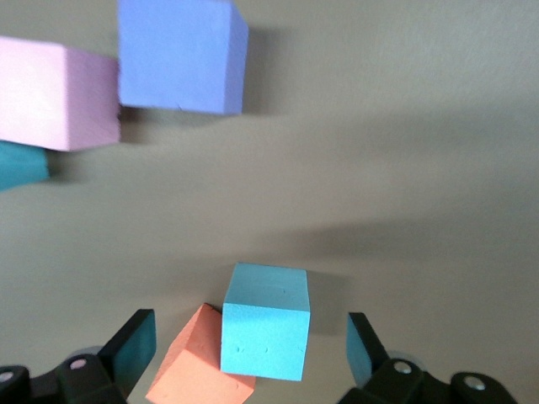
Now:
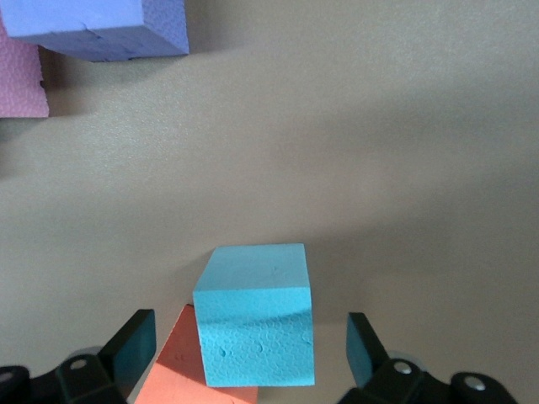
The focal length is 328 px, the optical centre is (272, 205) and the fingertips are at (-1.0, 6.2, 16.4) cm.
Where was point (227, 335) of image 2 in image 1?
[243, 337]
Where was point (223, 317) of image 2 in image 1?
[242, 324]
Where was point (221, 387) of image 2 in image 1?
[231, 373]
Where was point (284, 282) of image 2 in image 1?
[290, 304]
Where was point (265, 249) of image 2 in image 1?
[276, 271]
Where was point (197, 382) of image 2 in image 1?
[213, 367]
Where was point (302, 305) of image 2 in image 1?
[302, 323]
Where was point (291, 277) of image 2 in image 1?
[296, 301]
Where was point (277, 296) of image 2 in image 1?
[284, 314]
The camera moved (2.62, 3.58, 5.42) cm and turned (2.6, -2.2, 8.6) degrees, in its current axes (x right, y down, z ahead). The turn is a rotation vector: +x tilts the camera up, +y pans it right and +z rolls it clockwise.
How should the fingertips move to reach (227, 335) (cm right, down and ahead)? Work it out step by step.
In image 1: (243, 337)
Lens distortion: small
With the camera's turn undone = (243, 337) rotated by (-2.6, 2.2, -8.6) degrees = (277, 356)
Parallax in x = 277 - 227 = 50 px
Pixels from centre = 277 - 272 = 5 px
Depth = (focal length · move right - pixels from centre · move ahead) / parallax = (328 · 2.62 - 5 · 5.42) / 50 = (859.36 - 27.1) / 50 = 832.26 / 50 = 16.6 cm
Right of the camera = (x - centre x) · depth / focal length = (227 - 272) · 16.6 / 328 = -2.3 cm
Down from the camera = (y - centre y) · depth / focal length = (335 - 205) · 16.6 / 328 = 6.6 cm
From the fingertips = (right, down, depth) - fingertips = (-2.3, 6.6, 16.6) - (-1.0, 6.2, 16.4) = (-1.3, 0.4, 0.2) cm
Between the fingers? yes
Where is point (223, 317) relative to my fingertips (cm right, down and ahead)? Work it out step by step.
In image 1: (242, 324)
Lens distortion: small
With the camera's turn undone = (242, 324) rotated by (-2.6, 2.2, -8.6) degrees = (274, 343)
Parallax in x = 274 - 223 = 51 px
Pixels from centre = 274 - 272 = 2 px
Depth = (focal length · move right - pixels from centre · move ahead) / parallax = (328 · 2.62 - 2 · 5.42) / 51 = (859.36 - 10.84) / 51 = 848.52 / 51 = 16.6 cm
Right of the camera = (x - centre x) · depth / focal length = (223 - 272) · 16.6 / 328 = -2.5 cm
Down from the camera = (y - centre y) · depth / focal length = (317 - 205) · 16.6 / 328 = 5.7 cm
From the fingertips = (right, down, depth) - fingertips = (-2.5, 5.7, 16.6) - (-1.0, 6.2, 16.4) = (-1.5, -0.5, 0.2) cm
Between the fingers? yes
